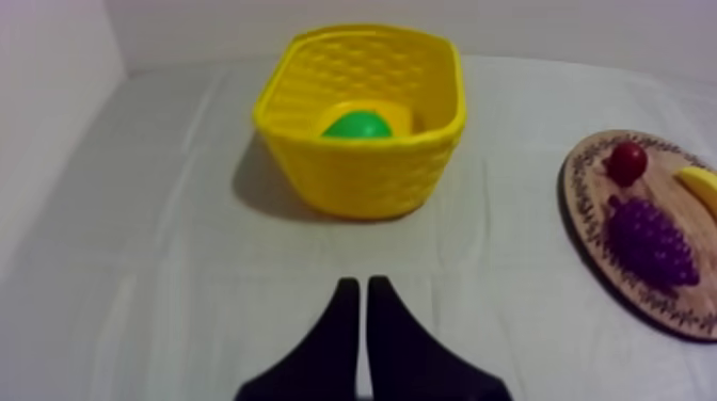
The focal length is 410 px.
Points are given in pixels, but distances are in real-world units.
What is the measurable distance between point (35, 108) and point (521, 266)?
2.093ft

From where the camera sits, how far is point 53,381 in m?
0.28

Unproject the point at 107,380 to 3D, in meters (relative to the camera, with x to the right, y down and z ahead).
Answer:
(-0.223, 0.157, 0.292)

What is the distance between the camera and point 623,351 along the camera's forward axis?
0.30 metres

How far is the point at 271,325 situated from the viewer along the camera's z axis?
0.34 m

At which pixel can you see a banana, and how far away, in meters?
(700, 183), 0.411 meters

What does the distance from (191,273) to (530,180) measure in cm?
38.5

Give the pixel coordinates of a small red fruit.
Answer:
(627, 161)

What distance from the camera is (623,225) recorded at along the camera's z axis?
353 mm

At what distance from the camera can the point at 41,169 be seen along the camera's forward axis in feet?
1.48

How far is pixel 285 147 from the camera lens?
346 millimetres

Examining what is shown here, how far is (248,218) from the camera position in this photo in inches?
16.76

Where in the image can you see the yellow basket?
(363, 181)

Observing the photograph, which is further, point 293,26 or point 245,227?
point 293,26

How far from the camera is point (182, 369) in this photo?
30.6 cm

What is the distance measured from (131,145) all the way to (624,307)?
64.4cm

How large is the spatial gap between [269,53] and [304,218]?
37.7 cm

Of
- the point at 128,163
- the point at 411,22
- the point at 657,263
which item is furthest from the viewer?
the point at 411,22

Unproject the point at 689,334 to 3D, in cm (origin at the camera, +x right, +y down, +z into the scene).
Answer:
(32.2, 12.7, 29.0)

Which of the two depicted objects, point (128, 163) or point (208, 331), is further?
point (128, 163)
